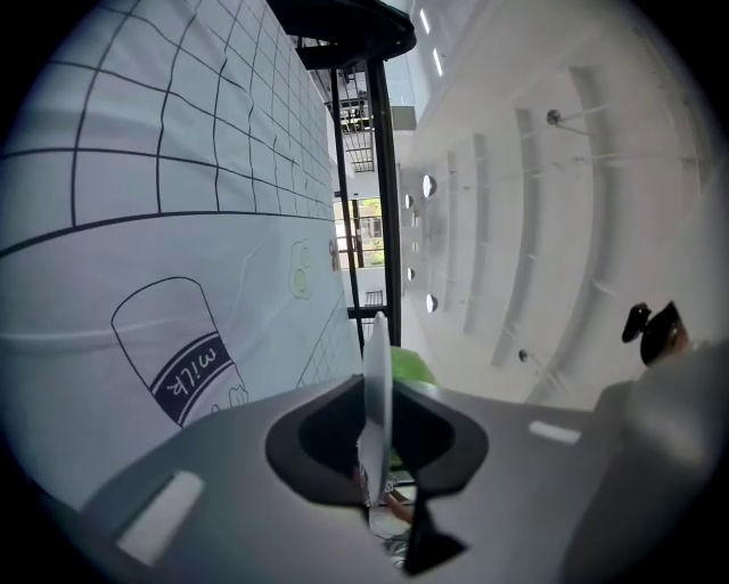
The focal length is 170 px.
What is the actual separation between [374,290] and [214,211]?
672.4cm

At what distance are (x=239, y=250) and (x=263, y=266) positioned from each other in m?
0.051

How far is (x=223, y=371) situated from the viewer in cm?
14.0

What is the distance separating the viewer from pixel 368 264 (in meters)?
6.585

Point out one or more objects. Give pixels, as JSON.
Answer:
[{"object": "vegetable", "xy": [412, 368]}, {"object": "milk carton", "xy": [178, 353]}]

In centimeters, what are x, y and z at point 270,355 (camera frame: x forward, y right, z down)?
(22.7, -14.3, 9.6)

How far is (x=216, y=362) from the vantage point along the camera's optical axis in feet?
0.442

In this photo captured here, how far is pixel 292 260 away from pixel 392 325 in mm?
728

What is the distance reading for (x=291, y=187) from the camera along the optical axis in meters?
0.304

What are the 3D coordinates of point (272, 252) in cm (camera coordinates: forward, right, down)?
(25.5, -15.2, -6.2)

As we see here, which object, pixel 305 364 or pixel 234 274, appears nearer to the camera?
pixel 234 274

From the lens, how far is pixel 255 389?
18.1 centimetres

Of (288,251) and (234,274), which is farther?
(288,251)

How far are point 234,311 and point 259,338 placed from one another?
0.185 feet

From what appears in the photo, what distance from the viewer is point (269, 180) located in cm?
23.1

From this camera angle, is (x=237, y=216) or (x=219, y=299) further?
(x=237, y=216)

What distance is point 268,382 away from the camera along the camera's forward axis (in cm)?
20.8

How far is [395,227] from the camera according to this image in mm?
754
